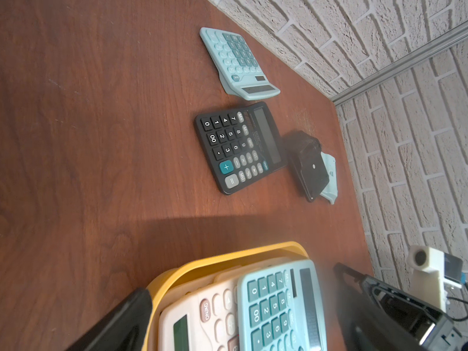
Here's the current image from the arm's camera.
(1) What's the distance between the gripper's fingertips and the black calculator @ x=238, y=133 in centimetres?
Solution: I estimate 25 cm.
